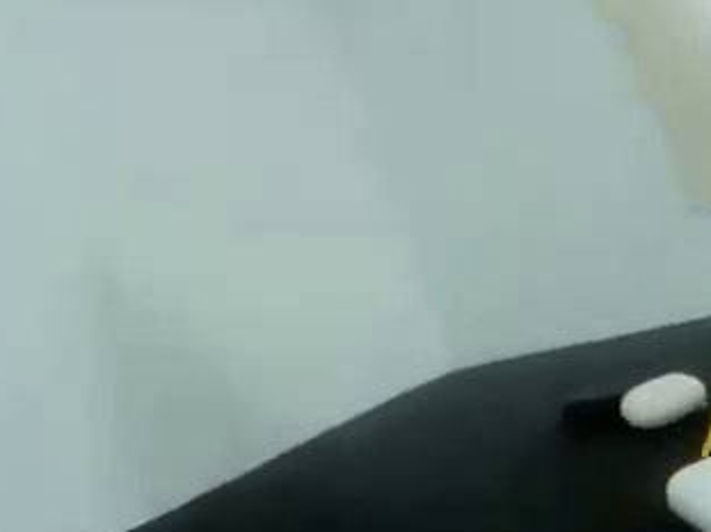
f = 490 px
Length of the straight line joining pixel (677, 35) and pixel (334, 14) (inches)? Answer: My estimate is 28.9 inches.
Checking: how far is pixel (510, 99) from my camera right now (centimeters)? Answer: Approximately 77.9 centimeters.
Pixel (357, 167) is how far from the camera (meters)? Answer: That's 0.927 meters.
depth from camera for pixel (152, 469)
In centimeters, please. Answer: I'd say 50.8 centimeters.
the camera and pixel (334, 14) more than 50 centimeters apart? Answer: yes
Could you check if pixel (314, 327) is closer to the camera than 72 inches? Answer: yes
